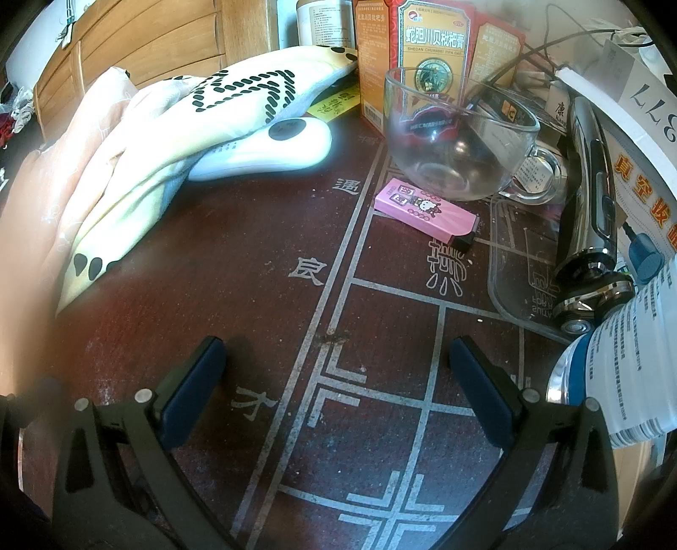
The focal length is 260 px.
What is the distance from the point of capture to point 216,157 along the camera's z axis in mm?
177

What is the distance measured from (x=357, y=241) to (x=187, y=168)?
0.15 m

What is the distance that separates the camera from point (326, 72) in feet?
0.69

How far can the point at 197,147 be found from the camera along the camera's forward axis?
0.529 feet

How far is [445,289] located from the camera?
14.3 centimetres

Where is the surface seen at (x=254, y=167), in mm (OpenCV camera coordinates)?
(-64, -82, 184)

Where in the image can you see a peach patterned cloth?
(76,140)

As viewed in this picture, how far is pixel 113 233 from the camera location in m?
0.14

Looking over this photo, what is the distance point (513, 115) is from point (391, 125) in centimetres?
12.0

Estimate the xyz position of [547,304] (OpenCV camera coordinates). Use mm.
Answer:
(142, 21, 132)

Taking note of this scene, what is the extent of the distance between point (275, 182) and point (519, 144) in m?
0.18

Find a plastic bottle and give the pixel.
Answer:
[622, 372]

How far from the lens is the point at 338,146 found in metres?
0.23

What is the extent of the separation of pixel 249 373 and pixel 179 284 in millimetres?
76

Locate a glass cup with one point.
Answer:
[457, 140]

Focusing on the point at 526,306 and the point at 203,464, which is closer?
the point at 203,464

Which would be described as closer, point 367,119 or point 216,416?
point 216,416

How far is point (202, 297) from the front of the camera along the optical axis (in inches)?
5.48

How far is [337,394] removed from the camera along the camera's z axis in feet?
0.36

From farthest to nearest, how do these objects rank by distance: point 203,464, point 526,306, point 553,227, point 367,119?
point 367,119
point 553,227
point 526,306
point 203,464
